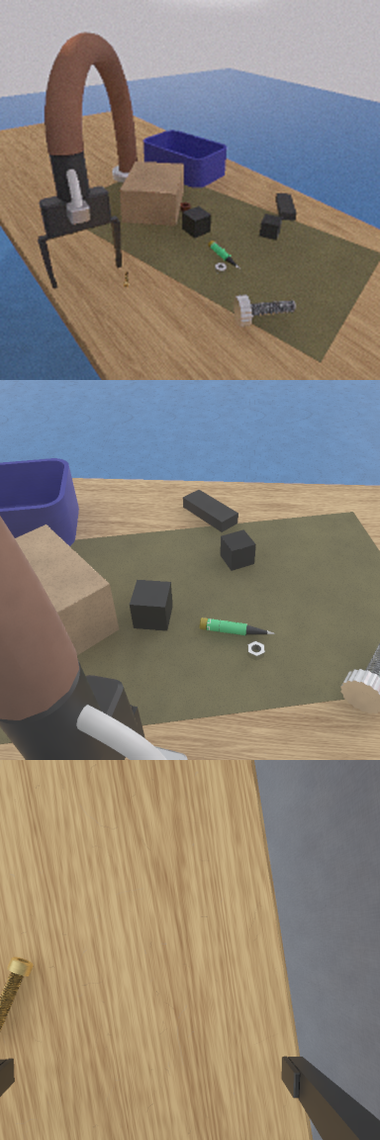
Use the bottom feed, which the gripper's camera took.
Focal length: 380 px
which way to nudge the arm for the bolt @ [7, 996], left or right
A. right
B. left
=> B
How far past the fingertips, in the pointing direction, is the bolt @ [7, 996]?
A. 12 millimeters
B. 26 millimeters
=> A
